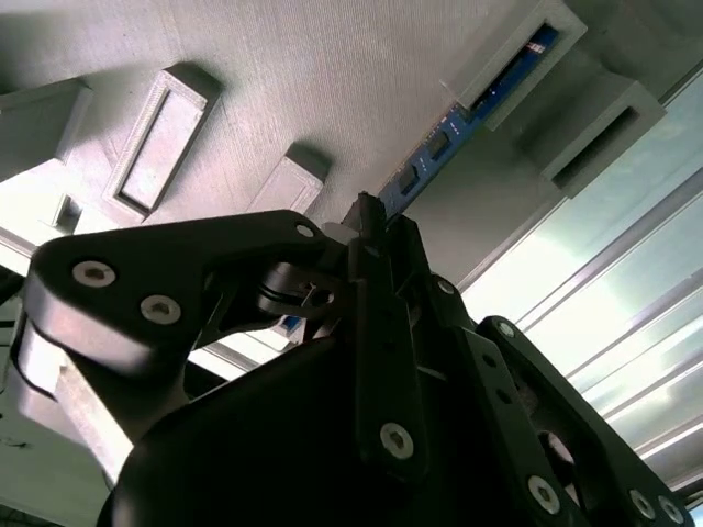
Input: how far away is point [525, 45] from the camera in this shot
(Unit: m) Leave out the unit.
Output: 0.119
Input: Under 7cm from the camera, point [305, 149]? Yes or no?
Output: no
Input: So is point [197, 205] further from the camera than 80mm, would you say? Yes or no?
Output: yes
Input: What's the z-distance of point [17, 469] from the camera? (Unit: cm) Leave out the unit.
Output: 157.6
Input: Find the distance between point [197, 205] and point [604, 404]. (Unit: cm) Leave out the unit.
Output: 22.5
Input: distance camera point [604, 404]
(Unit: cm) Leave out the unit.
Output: 22.7
